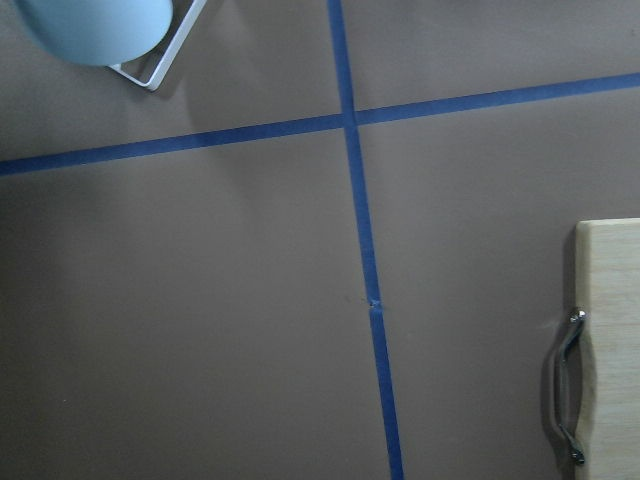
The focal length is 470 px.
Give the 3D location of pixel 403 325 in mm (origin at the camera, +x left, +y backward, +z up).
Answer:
(-61, -342, -61)

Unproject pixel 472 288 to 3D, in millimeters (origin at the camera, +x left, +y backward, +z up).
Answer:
(-111, -339, -33)

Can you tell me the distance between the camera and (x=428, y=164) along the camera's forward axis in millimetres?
331

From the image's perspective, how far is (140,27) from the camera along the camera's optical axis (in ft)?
0.75

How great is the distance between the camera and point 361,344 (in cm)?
34.3

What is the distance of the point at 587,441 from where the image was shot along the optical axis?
1.106ft

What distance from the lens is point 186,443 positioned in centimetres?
34.9

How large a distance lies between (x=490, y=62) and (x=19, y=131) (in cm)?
33.6

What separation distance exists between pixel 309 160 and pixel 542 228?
0.17m

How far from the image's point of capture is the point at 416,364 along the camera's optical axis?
344 millimetres

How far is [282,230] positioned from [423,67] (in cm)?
15.1

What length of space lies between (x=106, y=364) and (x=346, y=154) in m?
0.23

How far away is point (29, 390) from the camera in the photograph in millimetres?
345

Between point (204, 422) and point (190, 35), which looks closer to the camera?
point (190, 35)

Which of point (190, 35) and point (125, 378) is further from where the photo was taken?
point (125, 378)

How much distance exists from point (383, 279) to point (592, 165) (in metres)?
0.17

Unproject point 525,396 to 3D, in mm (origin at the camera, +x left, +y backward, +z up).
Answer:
(-153, -347, -115)

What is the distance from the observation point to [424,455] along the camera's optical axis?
351 mm

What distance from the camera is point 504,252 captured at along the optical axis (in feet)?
1.11

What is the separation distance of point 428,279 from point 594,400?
0.15 m
